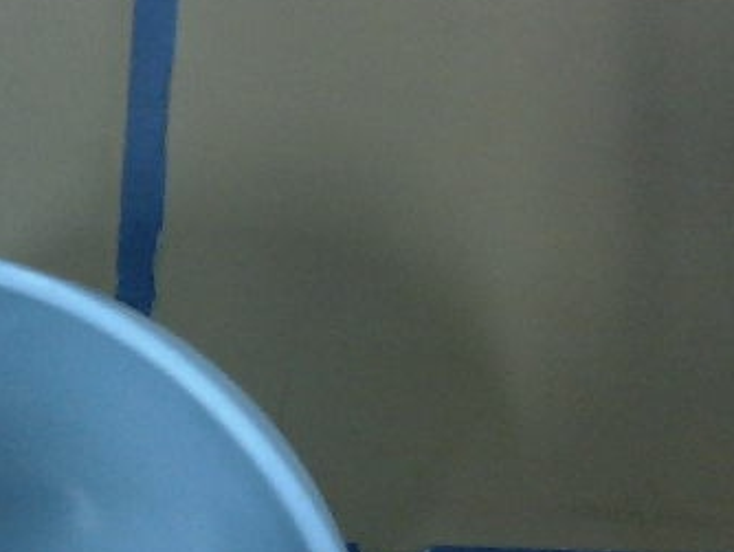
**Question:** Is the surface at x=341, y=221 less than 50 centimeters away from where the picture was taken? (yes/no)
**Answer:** yes

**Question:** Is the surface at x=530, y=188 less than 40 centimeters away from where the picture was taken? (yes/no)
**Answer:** yes

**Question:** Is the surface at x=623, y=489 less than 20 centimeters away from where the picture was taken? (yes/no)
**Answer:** no

